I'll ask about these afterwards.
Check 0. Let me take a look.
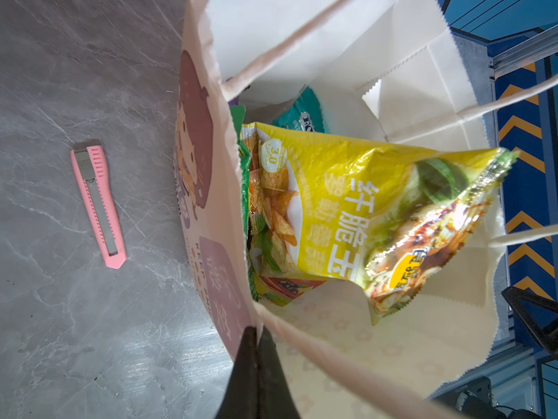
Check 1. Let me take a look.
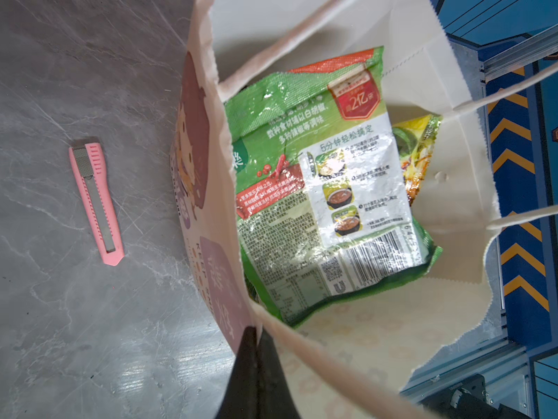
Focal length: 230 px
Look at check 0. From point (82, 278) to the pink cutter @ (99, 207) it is 8.3 centimeters.
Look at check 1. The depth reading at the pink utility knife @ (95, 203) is 26.9 centimeters.
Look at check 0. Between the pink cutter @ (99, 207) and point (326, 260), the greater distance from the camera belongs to the pink cutter @ (99, 207).
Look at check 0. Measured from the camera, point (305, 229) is 14.3 centimeters away.
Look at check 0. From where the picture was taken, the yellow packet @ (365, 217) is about 13.5 centimeters away.
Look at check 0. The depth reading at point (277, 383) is 6.6 centimeters.
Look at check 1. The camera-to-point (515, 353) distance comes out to 70.2 centimeters.
